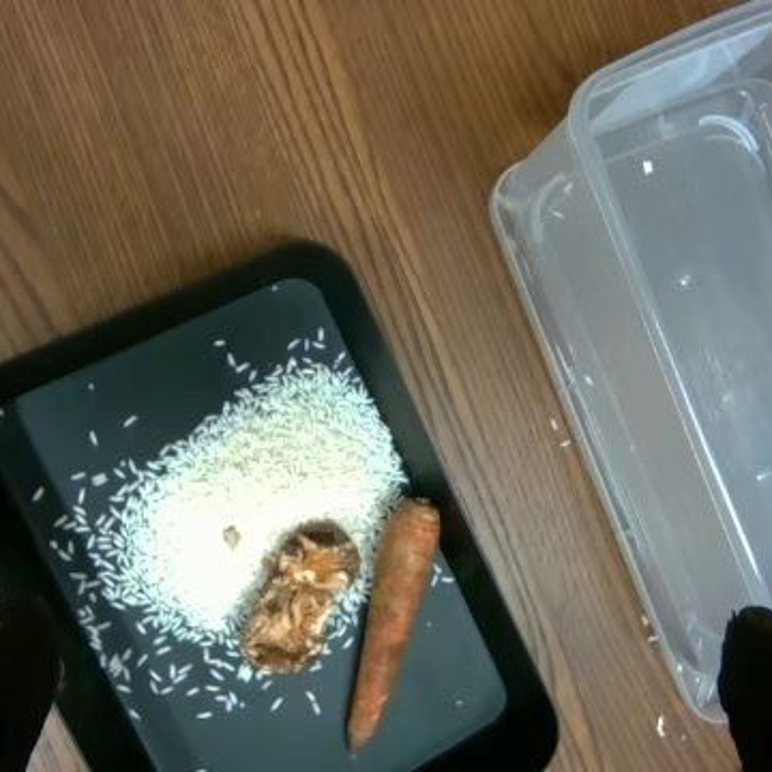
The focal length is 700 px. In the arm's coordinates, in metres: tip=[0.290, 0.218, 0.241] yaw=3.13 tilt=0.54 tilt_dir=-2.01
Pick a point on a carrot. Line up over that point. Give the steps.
Carrot: at (412, 528)
Going straight down, the gripper lands at: (267, 473)
Offset right in the image ≈ 0.066 m
Offset up in the image ≈ -0.024 m
Image right, in the arm's axes = (cos(yaw), sin(yaw)) = (cos(3.13), sin(3.13)) = (-1.000, 0.012)
Image up, in the arm's axes = (-sin(yaw), cos(yaw)) = (-0.012, -1.000)
Move = offset right * image right + offset up * image up = 0.066 * (-1.000, 0.012) + (-0.024) * (-0.012, -1.000) = (-0.066, 0.025) m
New position = tip + move = (0.290, 0.218) + (-0.066, 0.025) = (0.224, 0.243) m
Distance to move = sqrt((-0.066)^2 + 0.025^2) = 0.071 m
Lined up before the move (within 0.02 m)? 0.071 >= 0.02, so no
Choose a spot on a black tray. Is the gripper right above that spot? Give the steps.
Black tray: at (16, 417)
Going straight down, the gripper lands at: (267, 473)
Offset right in the image ≈ -0.111 m
Offset up in the image ≈ 0.027 m
Image right, in the arm's axes = (cos(yaw), sin(yaw)) = (cos(3.13), sin(3.13)) = (-1.000, 0.012)
Image up, in the arm's axes = (-sin(yaw), cos(yaw)) = (-0.012, -1.000)
Move = offset right * image right + offset up * image up = -0.111 * (-1.000, 0.012) + 0.027 * (-0.012, -1.000) = (0.111, -0.028) m
New position = tip + move = (0.290, 0.218) + (0.111, -0.028) = (0.401, 0.190) m
Distance to move = sqrt(0.111^2 + (-0.028)^2) = 0.114 m
Lined up (within 0.02 m)? 0.114 >= 0.02, so no
